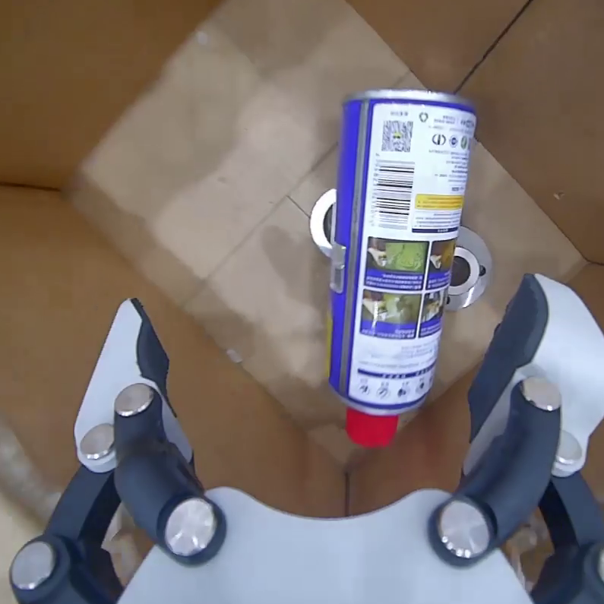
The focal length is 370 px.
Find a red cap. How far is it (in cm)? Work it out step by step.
Position in the image: (371, 425)
Endpoints: (345, 426), (395, 433)
Span in pixels = √((395 - 345)² + (433 - 426)²) = 50 px
Actual span ≈ 2.9 cm
Distance from the camera = focal length × actual span / span in pixels = 370 × 2.9 / 50 = 21.5 cm
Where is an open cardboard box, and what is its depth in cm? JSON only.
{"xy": [2, 109], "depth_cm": 16.4}
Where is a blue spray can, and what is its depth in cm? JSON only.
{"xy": [402, 226], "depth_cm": 17.1}
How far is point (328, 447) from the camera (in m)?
0.272
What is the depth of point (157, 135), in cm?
24.4
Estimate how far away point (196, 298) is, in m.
0.258
